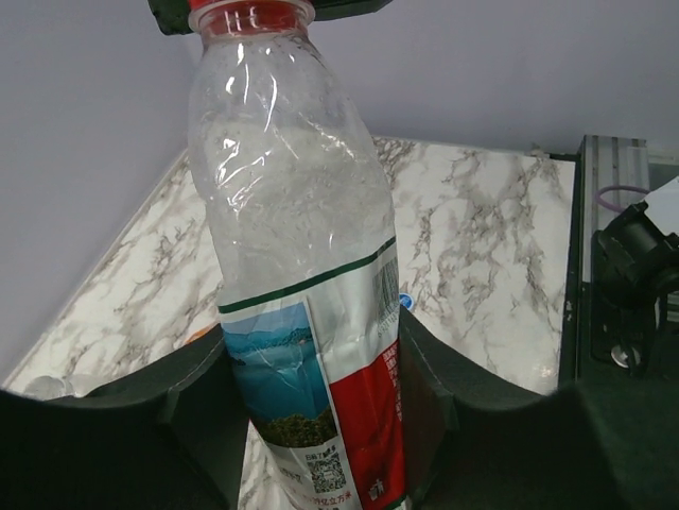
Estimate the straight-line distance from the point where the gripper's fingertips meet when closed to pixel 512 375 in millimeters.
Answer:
431

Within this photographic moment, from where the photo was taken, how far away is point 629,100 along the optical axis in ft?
2.091

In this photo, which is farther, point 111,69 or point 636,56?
point 111,69

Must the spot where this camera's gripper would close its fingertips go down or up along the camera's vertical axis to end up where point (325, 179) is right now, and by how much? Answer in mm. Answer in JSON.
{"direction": "up", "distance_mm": 40}

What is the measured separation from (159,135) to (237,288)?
2.623 feet

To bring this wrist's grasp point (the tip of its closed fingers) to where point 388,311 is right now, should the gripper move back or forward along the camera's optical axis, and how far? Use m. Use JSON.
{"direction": "back", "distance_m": 0.032}

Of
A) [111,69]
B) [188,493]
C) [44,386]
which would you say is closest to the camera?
[188,493]

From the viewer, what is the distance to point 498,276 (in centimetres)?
58.3

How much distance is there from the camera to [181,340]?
1.938 feet

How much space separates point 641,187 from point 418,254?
1.188ft

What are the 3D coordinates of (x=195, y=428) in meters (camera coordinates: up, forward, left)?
(-0.033, 0.081, 0.029)

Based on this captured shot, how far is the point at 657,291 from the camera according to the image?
0.433 metres

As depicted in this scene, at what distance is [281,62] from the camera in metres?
0.107

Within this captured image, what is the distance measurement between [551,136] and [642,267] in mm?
381

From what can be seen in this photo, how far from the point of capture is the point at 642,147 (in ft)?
2.222

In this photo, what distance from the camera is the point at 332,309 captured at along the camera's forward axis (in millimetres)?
104

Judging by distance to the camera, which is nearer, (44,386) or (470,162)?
(44,386)

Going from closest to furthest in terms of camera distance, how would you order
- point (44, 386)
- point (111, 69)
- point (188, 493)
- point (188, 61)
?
1. point (188, 493)
2. point (44, 386)
3. point (111, 69)
4. point (188, 61)

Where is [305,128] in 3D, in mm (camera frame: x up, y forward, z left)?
(34, 107, 10)

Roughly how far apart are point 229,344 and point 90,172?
699 millimetres

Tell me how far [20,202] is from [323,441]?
0.655 m

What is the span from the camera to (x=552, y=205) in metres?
0.642

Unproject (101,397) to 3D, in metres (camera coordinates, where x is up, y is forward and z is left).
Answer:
(-0.023, 0.068, 0.040)

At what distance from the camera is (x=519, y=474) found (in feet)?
0.157

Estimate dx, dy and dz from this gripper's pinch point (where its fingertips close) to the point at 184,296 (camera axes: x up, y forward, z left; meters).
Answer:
(-0.038, 0.487, 0.237)

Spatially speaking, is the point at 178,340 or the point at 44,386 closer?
the point at 44,386

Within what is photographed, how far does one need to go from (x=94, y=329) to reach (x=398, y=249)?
476 millimetres
